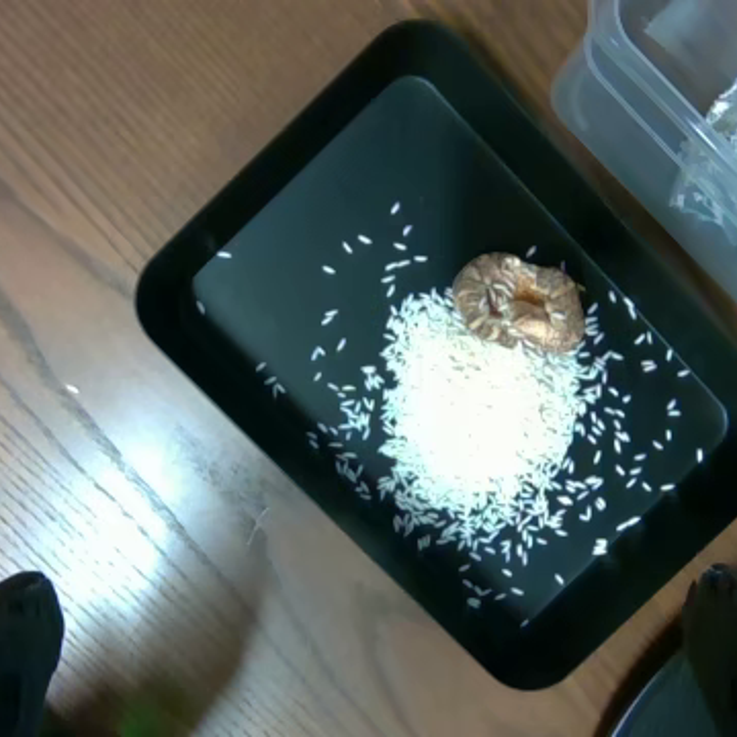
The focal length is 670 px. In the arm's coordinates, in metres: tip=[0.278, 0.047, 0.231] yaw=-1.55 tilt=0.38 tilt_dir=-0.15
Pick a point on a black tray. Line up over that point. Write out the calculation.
Black tray: at (414, 150)
Spot straight below the gripper: (340, 400)
Gap right in the image ≈ 0.036 m
Gap up in the image ≈ 0.122 m
Image right, in the arm's axes = (cos(yaw), sin(yaw)) = (cos(-1.55), sin(-1.55)) = (0.021, -1.000)
Image up, in the arm's axes = (-sin(yaw), cos(yaw)) = (1.000, 0.021)
Move = gap right × image right + gap up × image up = 0.036 × (0.021, -1.000) + 0.122 × (1.000, 0.021) = (0.123, -0.033) m
New position = tip + move = (0.278, 0.047) + (0.123, -0.033) = (0.401, 0.014) m
Distance to move = √(0.123² + (-0.033)²) = 0.127 m
Already lined up (within 0.02 m)? 0.127 ≥ 0.02, so no
